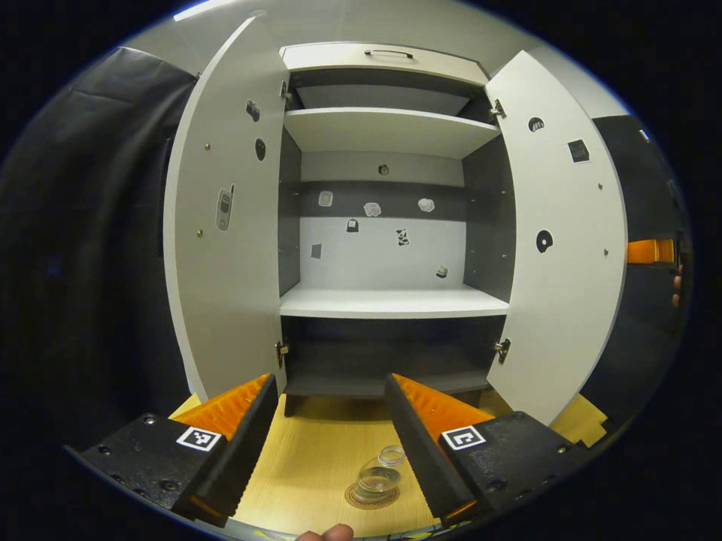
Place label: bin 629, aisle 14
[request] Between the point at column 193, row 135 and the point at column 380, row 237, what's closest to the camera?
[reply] Of the point at column 193, row 135 and the point at column 380, row 237, the shallower in depth is the point at column 193, row 135.
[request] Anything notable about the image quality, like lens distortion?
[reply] Strong fisheye distortion, dark corners
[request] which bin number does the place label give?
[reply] bin 629
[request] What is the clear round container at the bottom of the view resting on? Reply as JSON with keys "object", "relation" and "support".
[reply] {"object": "clear round container", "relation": "on", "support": "round coaster"}
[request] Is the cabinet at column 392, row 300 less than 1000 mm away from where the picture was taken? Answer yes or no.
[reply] Yes.
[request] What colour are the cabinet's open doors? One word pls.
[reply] White
